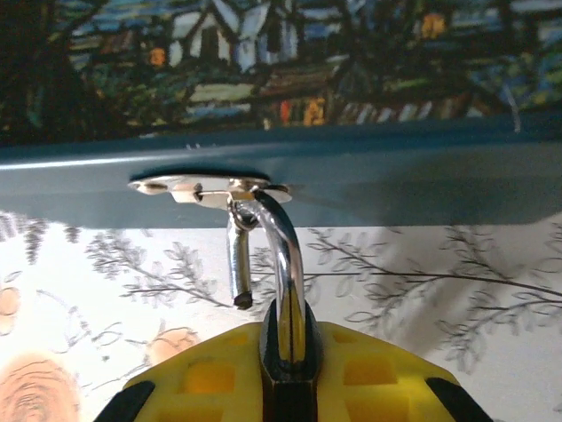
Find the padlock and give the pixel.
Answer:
(291,291)

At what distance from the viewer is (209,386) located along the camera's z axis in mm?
74

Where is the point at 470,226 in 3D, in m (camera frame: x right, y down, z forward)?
(0.058, 0.005, 0.105)

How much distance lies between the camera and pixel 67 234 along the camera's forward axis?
0.438 feet

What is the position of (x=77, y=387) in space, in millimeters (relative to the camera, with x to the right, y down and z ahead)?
(-71, 62, 120)

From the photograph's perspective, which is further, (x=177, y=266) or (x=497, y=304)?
(x=177, y=266)

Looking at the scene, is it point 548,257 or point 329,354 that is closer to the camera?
point 329,354

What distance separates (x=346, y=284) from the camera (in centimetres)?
10.9

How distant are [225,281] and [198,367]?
0.047 metres

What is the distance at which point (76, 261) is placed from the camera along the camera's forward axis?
5.15 inches

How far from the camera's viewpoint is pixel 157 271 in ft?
0.404

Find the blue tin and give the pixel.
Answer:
(371,179)

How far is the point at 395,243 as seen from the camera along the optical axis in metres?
0.108

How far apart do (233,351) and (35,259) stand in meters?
0.105

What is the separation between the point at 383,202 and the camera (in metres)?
0.087

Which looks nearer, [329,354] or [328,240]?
[329,354]

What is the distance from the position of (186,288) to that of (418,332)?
0.076m

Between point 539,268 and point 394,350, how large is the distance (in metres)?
0.057

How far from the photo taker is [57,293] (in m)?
0.130
